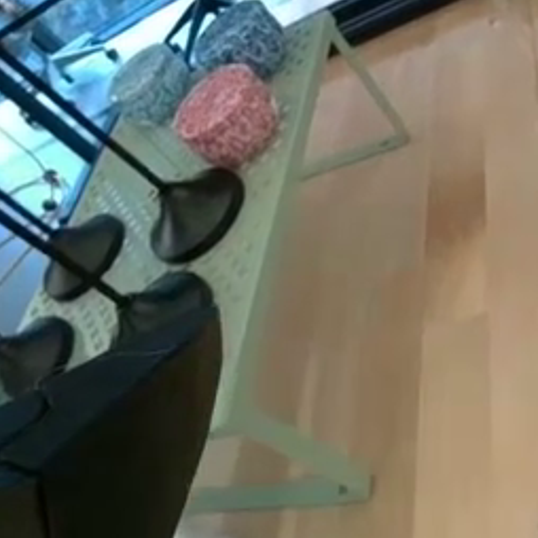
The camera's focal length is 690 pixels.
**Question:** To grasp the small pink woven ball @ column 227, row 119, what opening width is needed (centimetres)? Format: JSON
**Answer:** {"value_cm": 5.9}

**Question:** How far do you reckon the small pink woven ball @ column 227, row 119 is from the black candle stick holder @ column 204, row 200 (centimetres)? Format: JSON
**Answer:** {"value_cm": 5.0}

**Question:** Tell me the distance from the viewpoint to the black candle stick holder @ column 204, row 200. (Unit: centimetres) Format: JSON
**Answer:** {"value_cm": 40.9}

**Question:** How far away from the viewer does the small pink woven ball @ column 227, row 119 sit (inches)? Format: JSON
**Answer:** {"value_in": 16.1}

